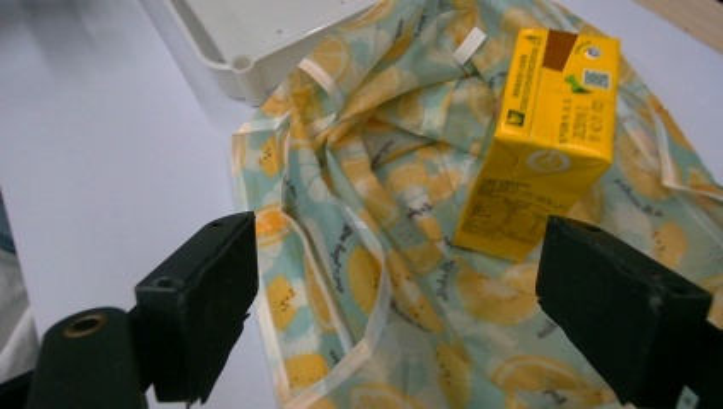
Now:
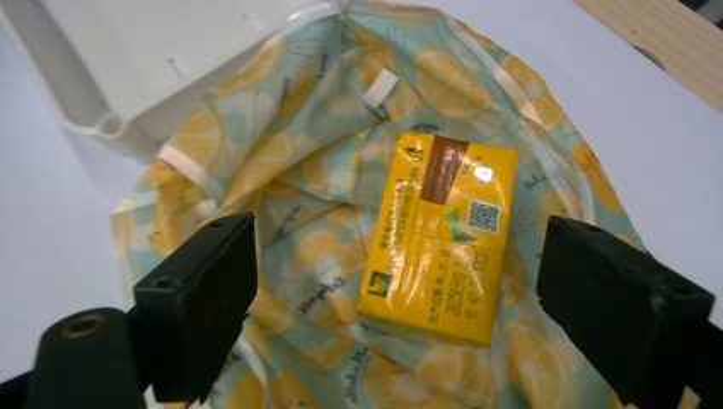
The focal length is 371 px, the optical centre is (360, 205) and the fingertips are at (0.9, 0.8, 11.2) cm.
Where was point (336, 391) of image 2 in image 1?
[429, 290]
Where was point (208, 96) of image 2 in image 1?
[335, 32]
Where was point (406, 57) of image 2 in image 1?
[497, 13]
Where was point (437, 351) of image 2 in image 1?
[520, 269]
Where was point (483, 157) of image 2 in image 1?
[591, 42]
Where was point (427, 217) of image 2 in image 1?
[548, 78]
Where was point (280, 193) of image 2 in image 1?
[375, 130]
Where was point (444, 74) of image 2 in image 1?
[529, 28]
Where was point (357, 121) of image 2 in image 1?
[449, 71]
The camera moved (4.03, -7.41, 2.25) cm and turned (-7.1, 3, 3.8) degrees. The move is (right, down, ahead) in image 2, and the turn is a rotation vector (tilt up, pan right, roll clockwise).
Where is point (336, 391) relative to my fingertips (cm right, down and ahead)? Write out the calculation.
Same point in image 1: (429, 290)
Lens distortion: small
With the camera's turn undone = (429, 290) rotated by (7.1, -3, -3.8) degrees = (412, 238)
Disparity in y = 238 - 391 = -153 px
Pixels from centre = 238 - 205 = 33 px
Depth = (focal length * move down - pixels from centre * move ahead) / disparity = (371 * (-7.41) - 33 * 2.25) / (-153) = (-2749.11 - 74.25) / (-153) = -2823.36 / (-153) = 18.5 cm
Right of the camera = (x - centre x) * depth / focal length = (336 - 360) * 18.5 / 371 = -1.2 cm
Down from the camera = (y - centre y) * depth / focal length = (391 - 205) * 18.5 / 371 = 9.3 cm
Offset = (right, down, depth) - fingertips = (-1.2, 9.3, 18.5) - (0.9, 0.8, 11.2) = (-2.1, 8.5, 7.3) cm
Would closing now pinch that exact spot? no
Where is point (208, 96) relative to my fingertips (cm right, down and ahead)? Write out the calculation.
Same point in image 1: (335, 32)
Lens distortion: small
With the camera's turn undone = (335, 32) rotated by (7.1, -3, -3.8) degrees = (299, -26)
Disparity in y = -26 - 96 = -122 px
Pixels from centre = -26 - 205 = -231 px
Depth = (focal length * move down - pixels from centre * move ahead) / disparity = (371 * (-7.41) - (-231) * 2.25) / (-122) = (-2749.11 - (-519.75)) / (-122) = -2229.36 / (-122) = 18.3 cm
Right of the camera = (x - centre x) * depth / focal length = (208 - 360) * 18.3 / 371 = -7.5 cm
Down from the camera = (y - centre y) * depth / focal length = (96 - 205) * 18.3 / 371 = -5.4 cm
Offset = (right, down, depth) - fingertips = (-7.5, -5.4, 18.3) - (0.9, 0.8, 11.2) = (-8.4, -6.2, 7.1) cm
Would closing now pinch that exact spot? no
